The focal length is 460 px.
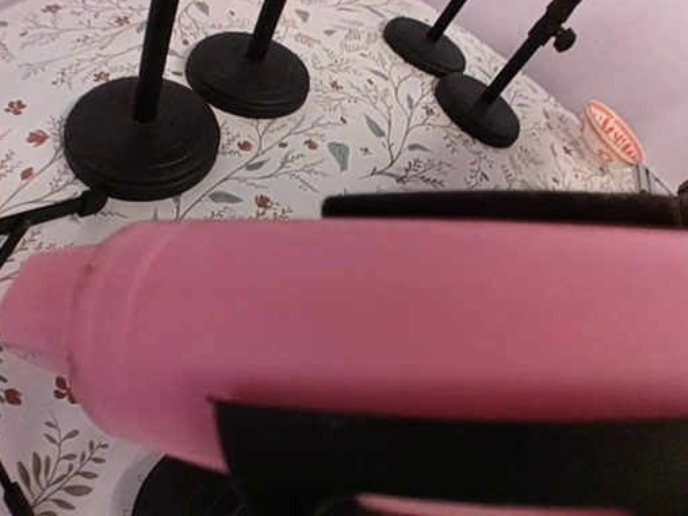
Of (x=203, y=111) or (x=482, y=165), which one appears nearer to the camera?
(x=203, y=111)

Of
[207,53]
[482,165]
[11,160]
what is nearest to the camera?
[11,160]

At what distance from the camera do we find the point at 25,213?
23.4cm

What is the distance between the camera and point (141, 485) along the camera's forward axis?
0.181 m

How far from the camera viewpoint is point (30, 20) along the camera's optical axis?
0.317m

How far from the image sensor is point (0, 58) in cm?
28.4

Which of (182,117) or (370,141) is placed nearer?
(182,117)

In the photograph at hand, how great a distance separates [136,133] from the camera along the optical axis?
276 mm

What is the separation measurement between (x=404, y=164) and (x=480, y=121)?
0.135 metres

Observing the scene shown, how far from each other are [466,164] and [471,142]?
0.140 feet

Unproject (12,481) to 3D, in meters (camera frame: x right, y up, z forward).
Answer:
(-0.159, -0.103, 0.163)

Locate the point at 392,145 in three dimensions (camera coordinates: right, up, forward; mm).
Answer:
(42, 101, 405)

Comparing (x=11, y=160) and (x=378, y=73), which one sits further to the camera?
(x=378, y=73)

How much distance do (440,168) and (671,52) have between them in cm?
51.4

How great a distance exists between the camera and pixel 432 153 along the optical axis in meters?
0.424

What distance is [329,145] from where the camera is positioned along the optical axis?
37.0 centimetres

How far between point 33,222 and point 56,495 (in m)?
0.154

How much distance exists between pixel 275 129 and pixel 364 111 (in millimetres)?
102

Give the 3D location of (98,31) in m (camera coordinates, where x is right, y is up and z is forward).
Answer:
(-0.221, 0.201, 0.341)

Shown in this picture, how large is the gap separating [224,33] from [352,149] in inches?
6.46

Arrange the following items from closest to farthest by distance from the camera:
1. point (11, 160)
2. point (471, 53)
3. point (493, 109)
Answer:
point (11, 160)
point (493, 109)
point (471, 53)

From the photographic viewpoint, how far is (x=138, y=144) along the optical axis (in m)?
0.274

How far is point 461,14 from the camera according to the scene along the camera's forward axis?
0.679m
